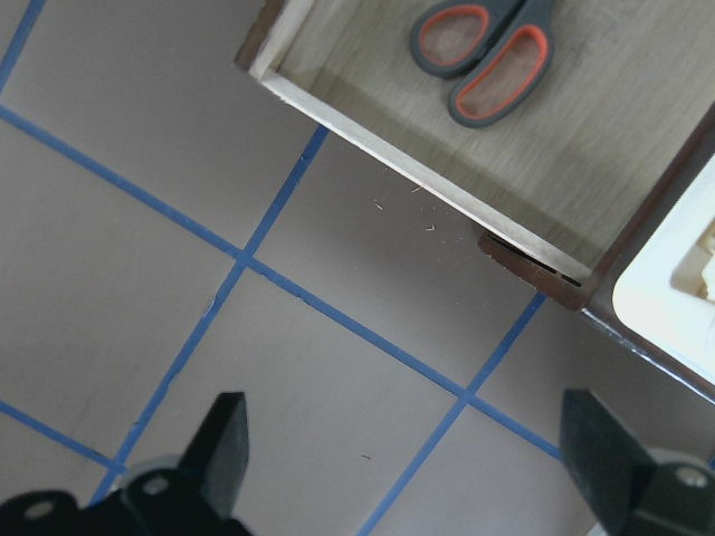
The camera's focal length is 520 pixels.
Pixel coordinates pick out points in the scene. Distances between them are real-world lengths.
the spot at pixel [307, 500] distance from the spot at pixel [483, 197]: 317 millimeters
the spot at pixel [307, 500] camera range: 479 millimeters
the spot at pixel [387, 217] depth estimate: 441 millimeters
